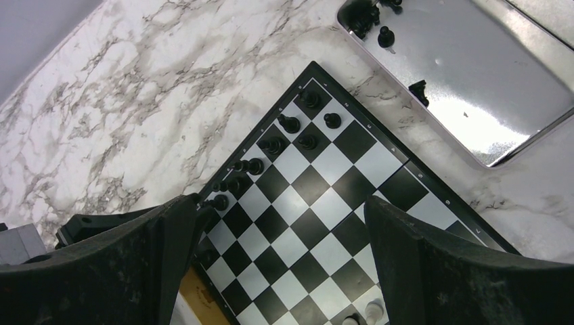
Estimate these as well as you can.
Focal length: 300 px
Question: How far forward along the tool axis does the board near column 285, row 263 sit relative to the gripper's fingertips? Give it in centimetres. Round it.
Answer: about 4 centimetres

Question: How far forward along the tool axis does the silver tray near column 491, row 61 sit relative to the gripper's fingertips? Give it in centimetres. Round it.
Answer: about 15 centimetres

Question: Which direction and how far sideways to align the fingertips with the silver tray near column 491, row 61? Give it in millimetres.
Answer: right 182 millimetres

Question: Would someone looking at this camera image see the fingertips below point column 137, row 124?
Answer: yes

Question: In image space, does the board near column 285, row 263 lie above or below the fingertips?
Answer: below

